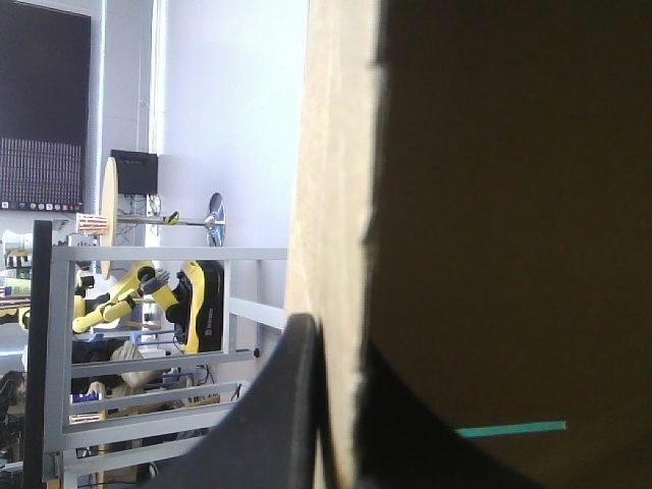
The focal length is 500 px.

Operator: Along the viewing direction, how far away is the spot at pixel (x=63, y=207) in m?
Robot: Around 4.10 m.
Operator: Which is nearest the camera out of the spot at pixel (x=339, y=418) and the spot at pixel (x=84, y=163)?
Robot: The spot at pixel (x=339, y=418).
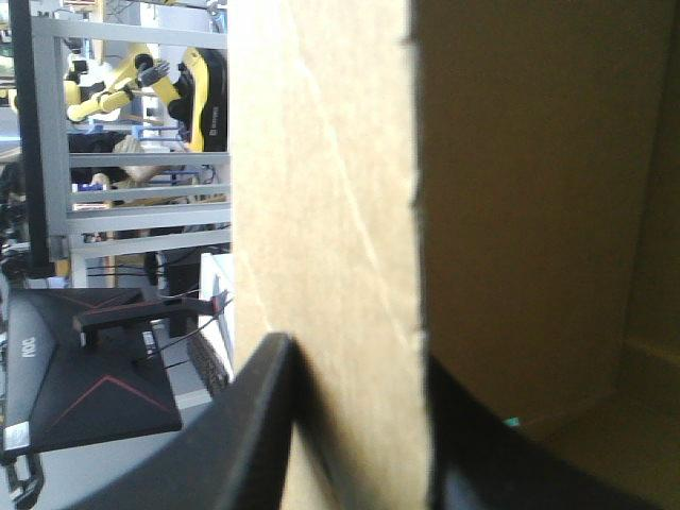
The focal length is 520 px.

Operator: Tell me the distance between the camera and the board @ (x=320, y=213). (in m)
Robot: Around 0.09 m.
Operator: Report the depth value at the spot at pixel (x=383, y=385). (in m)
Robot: Around 0.08 m.
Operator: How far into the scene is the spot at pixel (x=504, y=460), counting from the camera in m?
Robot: Around 0.07 m.
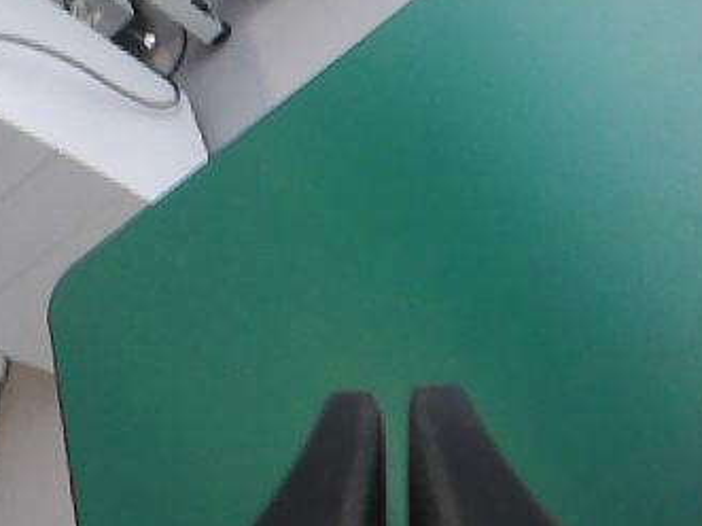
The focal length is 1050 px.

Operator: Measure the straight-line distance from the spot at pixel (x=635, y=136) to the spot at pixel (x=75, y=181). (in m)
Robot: Around 1.18 m.
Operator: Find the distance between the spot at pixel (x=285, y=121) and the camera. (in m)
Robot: Around 0.68 m.
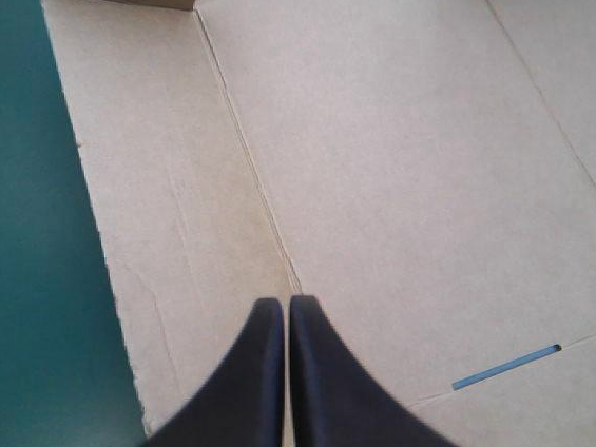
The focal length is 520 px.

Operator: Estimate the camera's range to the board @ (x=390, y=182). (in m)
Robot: Around 0.31 m.
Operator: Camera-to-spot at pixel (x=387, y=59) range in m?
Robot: Around 0.34 m.
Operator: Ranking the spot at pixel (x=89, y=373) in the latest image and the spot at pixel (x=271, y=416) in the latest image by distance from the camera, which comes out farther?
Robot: The spot at pixel (x=89, y=373) in the latest image.
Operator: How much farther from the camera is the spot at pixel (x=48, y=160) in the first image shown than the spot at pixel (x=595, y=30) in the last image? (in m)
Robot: 3.71 m.
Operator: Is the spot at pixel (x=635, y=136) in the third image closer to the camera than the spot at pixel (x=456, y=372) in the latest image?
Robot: No.
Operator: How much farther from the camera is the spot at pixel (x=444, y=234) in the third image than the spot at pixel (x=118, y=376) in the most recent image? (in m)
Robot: 0.29 m.
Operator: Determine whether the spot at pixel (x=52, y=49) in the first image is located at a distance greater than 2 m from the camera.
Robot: Yes.
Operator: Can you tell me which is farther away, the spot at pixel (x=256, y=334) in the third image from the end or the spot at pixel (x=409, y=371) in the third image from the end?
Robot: The spot at pixel (x=256, y=334) in the third image from the end.
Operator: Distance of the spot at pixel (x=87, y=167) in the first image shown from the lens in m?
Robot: Around 4.19 m.
